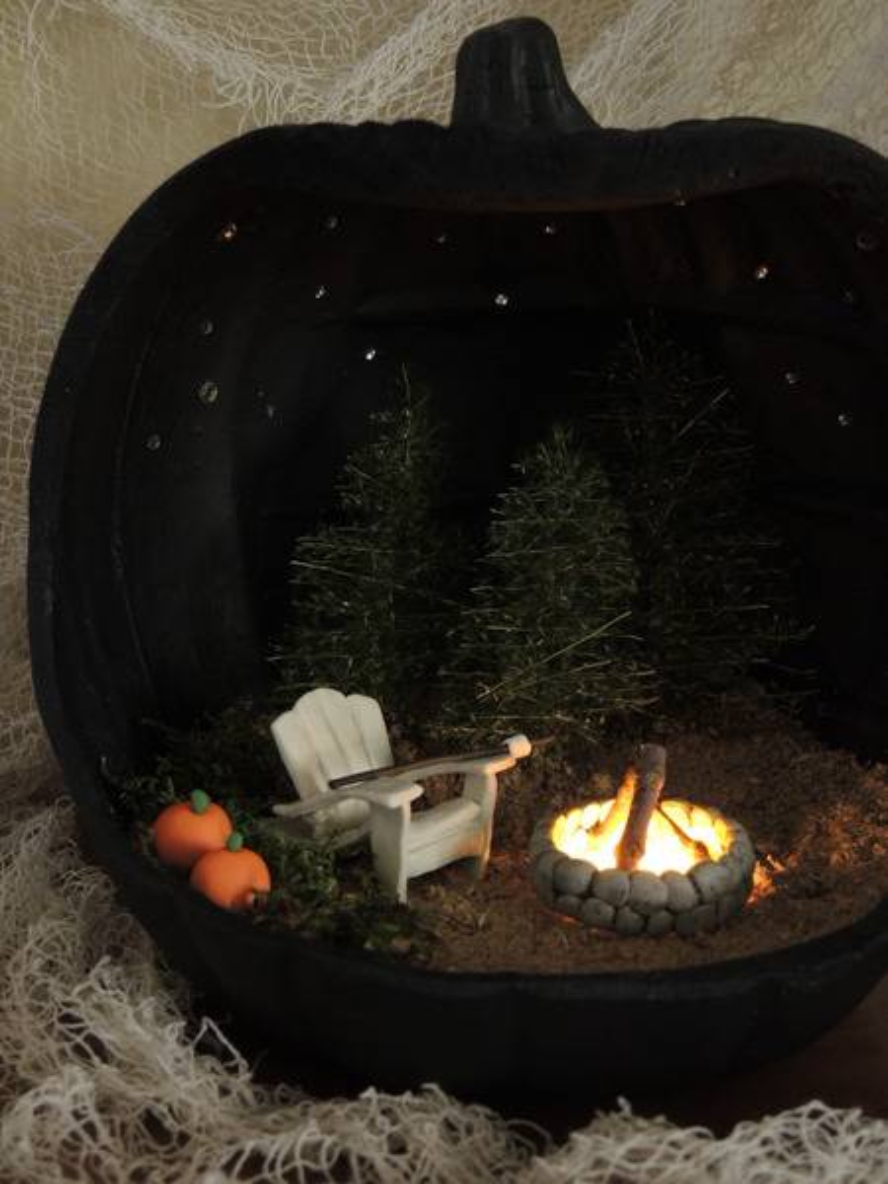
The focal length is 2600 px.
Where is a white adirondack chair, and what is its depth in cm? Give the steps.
Pixel: (383, 794)
Edge pixels: (273, 729), (488, 841)
Size in pixels = √((488 - 273)² + (841 - 729)²) = 242 px
Real size ≈ 6.8 cm
Distance = focal length × real size / size in pixels = 2600 × 6.8 / 242 = 73.1 cm
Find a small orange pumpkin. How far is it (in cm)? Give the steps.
Pixel: (190, 831)
Edge pixels: (158, 853), (222, 808)
Size in pixels = √((222 - 158)² + (853 - 808)²) = 78 px
Real size ≈ 2.1 cm
Distance = focal length × real size / size in pixels = 2600 × 2.1 / 78 = 70.0 cm
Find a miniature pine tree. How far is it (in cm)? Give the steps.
Pixel: (691, 516)
Edge pixels: (644, 322), (731, 681)
Size in pixels = √((731 - 644)² + (681 - 322)²) = 369 px
Real size ≈ 11.5 cm
Distance = focal length × real size / size in pixels = 2600 × 11.5 / 369 = 81.0 cm
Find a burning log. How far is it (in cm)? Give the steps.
Pixel: (642, 804)
Edge pixels: (626, 871), (654, 744)
Size in pixels = √((654 - 626)² + (871 - 744)²) = 130 px
Real size ≈ 3.6 cm
Distance = focal length × real size / size in pixels = 2600 × 3.6 / 130 = 72.0 cm
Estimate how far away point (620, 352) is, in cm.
82.0
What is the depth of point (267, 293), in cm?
77.2
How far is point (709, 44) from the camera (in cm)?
82.3
